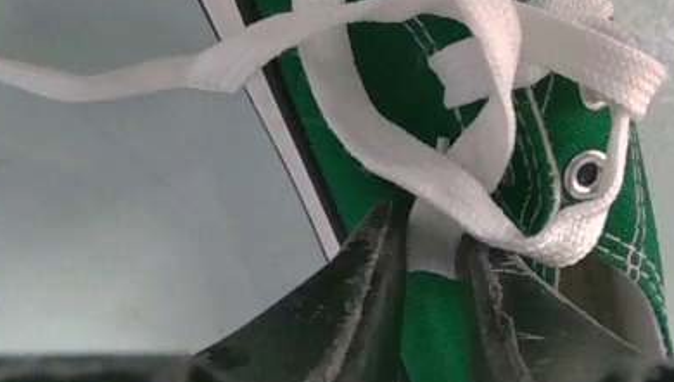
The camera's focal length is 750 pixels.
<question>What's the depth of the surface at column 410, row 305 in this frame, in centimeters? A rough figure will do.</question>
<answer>16</answer>
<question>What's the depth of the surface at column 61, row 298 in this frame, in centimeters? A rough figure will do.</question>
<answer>18</answer>
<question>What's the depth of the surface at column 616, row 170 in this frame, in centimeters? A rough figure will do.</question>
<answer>13</answer>
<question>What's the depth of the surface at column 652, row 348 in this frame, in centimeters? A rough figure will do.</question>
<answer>15</answer>
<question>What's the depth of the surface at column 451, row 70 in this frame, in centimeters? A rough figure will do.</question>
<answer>13</answer>
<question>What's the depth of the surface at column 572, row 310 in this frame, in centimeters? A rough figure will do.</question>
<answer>9</answer>
